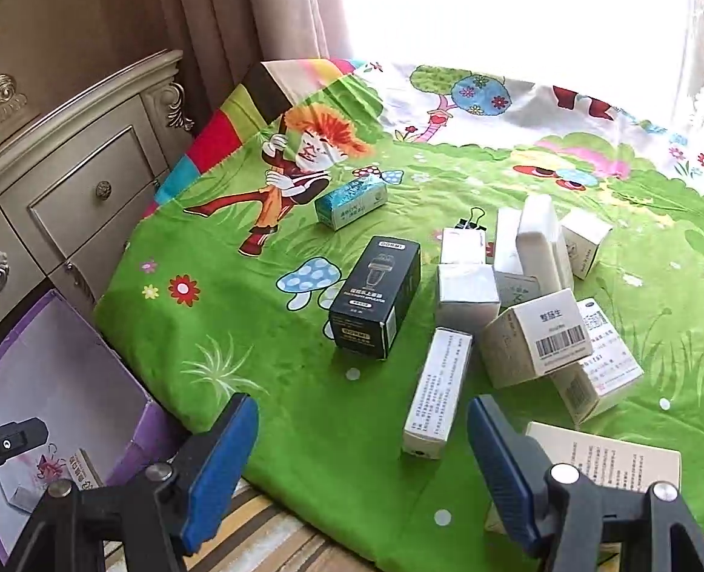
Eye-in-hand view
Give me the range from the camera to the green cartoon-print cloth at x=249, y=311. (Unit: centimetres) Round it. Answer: 30 centimetres
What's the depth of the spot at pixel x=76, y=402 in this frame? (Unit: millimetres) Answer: 382 millimetres
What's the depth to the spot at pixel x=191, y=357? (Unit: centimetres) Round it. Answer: 27 centimetres
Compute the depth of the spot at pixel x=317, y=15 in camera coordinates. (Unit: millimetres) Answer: 475 millimetres
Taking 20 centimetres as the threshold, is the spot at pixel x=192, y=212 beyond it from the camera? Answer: Yes
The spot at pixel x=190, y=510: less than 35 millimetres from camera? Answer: No
